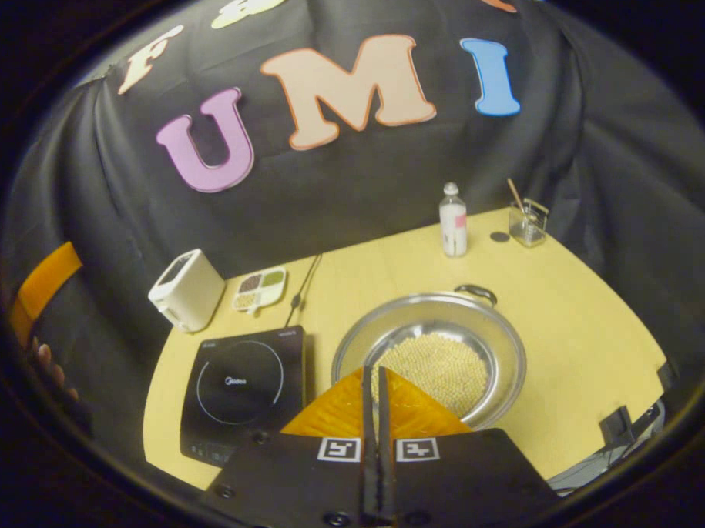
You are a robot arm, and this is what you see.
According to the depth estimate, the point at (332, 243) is 28.6 in from the camera.
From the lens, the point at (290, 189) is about 23.8 in away.
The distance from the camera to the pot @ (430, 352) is 14.9 in.
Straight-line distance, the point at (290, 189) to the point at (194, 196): 11.0 in.
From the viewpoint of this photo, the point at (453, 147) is 21.3 in away.
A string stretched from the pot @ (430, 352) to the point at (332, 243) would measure 18.2 in.
